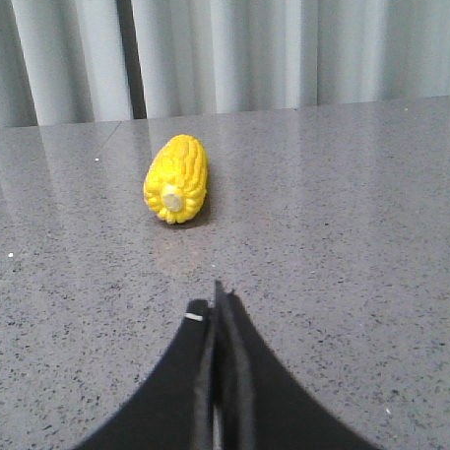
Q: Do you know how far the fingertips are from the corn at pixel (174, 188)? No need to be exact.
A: 0.26 m.
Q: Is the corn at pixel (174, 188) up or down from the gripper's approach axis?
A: Down.
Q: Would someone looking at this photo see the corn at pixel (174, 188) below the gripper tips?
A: No.
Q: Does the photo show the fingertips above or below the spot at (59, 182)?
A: Below.
